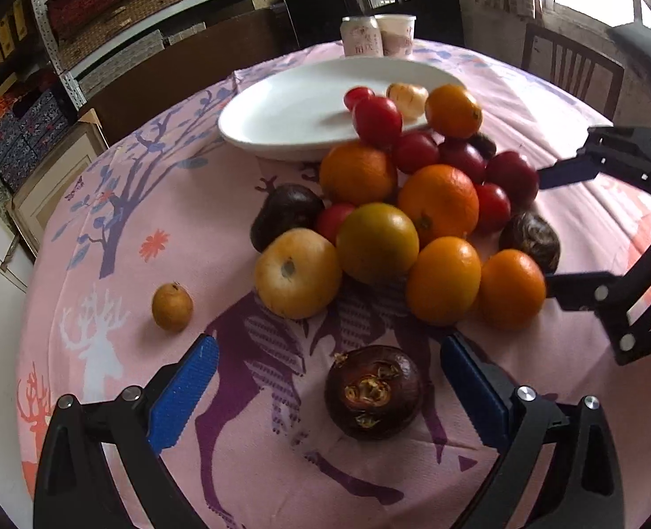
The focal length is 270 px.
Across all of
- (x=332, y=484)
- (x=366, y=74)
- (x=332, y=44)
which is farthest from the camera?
(x=332, y=44)

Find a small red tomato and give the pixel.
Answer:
[357,95]

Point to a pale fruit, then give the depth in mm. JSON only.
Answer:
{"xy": [406, 98], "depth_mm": 193}

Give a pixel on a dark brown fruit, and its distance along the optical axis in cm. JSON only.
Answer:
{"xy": [373, 392], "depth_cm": 9.4}

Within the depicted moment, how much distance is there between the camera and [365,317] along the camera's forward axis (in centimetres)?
13.4

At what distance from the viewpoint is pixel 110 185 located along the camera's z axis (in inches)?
11.46

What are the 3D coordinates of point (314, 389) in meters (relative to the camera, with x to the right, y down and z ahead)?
(-0.005, 0.058, 0.118)

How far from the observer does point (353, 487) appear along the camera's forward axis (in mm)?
88

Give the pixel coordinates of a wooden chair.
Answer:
(572,75)

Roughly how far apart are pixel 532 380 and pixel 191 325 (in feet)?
0.625

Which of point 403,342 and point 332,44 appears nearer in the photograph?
point 403,342

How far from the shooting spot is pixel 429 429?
0.097 metres

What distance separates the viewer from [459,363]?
0.089 metres

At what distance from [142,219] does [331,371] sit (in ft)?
0.753

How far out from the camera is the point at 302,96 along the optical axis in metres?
0.288

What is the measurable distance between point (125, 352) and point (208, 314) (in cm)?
7.5

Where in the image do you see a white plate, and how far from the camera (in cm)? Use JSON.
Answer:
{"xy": [288, 111], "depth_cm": 27.0}

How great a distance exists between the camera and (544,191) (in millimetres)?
155

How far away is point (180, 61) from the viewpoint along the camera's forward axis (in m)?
0.712

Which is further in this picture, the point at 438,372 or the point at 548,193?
the point at 548,193

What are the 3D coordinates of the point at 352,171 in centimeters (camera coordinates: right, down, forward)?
(1.4, -4.9, 13.8)

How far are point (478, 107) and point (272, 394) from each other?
19.8 cm

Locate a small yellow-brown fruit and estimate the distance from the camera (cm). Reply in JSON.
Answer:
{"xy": [172, 306], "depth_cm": 13.6}
